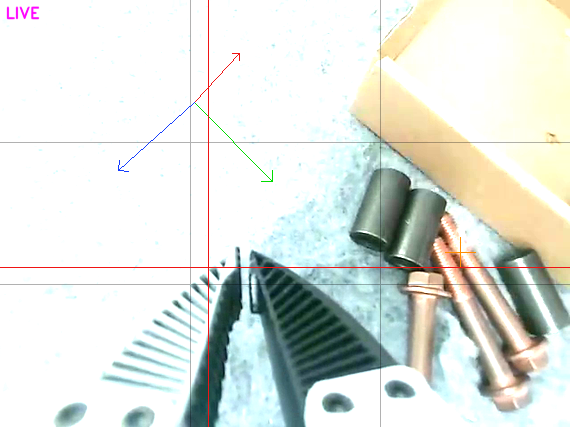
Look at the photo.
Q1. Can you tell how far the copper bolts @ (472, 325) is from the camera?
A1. 17.3 centimeters

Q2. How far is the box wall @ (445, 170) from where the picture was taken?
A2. 18.3 centimeters

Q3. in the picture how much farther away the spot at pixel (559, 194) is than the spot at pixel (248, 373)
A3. 4.8 centimeters

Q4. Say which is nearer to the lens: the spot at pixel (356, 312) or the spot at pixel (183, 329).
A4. the spot at pixel (183, 329)

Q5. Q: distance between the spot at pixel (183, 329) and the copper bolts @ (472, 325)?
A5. 13.2 centimeters

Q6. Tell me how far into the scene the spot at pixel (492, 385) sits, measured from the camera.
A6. 16.6 centimeters

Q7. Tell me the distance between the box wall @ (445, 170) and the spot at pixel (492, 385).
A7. 9.3 centimeters

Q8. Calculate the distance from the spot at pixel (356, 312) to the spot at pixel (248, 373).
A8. 5.1 centimeters

